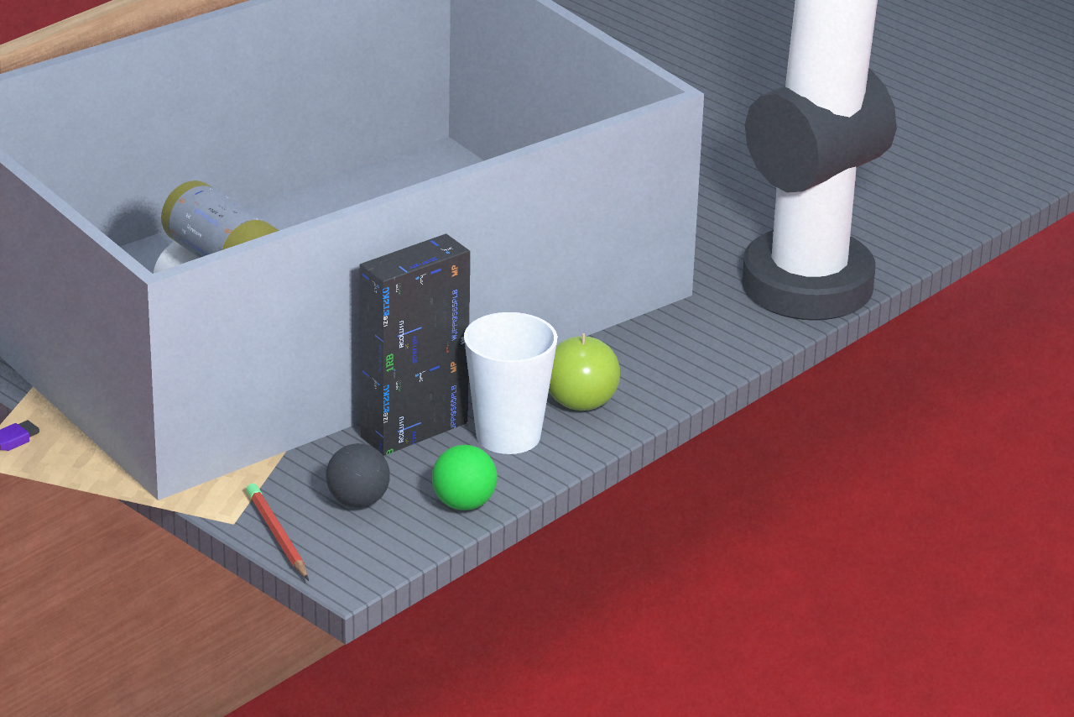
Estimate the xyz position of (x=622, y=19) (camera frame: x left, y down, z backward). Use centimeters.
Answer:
(-9.6, -38.0, -357.3)

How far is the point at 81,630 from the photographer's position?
145.07 inches

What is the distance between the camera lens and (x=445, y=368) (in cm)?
283.2

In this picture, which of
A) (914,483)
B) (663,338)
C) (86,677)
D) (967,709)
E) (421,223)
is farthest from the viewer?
(914,483)

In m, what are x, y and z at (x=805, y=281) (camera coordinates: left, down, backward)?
(-0.256, -0.073, -3.038)

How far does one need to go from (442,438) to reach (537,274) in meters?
0.186

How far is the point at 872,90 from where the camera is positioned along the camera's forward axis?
298.1 centimetres

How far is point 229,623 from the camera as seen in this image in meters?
3.883

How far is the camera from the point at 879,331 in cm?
474.4

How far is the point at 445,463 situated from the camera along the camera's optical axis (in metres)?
2.741

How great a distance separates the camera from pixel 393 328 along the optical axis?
9.084 feet

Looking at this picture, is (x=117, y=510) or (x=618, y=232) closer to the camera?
(x=618, y=232)

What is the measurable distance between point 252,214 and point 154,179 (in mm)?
246

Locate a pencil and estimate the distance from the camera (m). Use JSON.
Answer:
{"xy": [277, 529], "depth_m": 2.720}

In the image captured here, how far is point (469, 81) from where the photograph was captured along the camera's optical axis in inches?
128.38

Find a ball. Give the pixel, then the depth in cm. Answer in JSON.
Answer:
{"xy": [357, 475], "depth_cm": 273.2}

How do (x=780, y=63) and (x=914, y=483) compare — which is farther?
(x=914, y=483)

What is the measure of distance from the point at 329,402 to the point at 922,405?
1888 mm

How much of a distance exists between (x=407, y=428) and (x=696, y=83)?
76.7 cm
